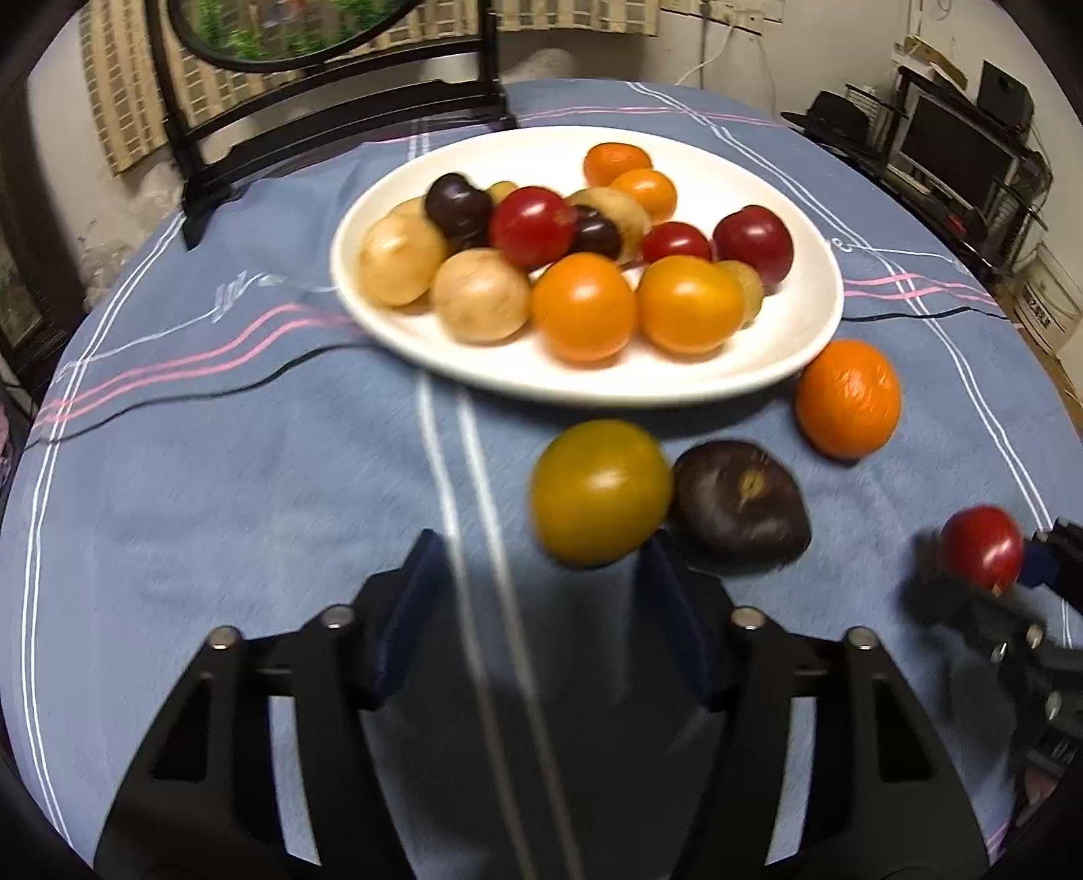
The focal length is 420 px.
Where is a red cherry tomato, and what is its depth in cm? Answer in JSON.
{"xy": [532, 227], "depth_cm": 12.8}
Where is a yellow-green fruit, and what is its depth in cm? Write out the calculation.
Pixel: (603, 480)
Opposite edges: (530, 501), (672, 483)
Size in the image = √((672 - 530)² + (501 - 483)²) = 143 px
True size ≈ 3.7 cm
Distance from the camera = focal length × true size / size in the image = 420 × 3.7 / 143 = 10.9 cm
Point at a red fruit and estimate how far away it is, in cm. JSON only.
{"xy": [753, 236], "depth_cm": 15.7}
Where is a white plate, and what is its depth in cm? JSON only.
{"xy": [795, 325], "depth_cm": 15.5}
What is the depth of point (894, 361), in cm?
16.3
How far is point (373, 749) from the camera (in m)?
0.09
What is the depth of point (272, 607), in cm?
10.8
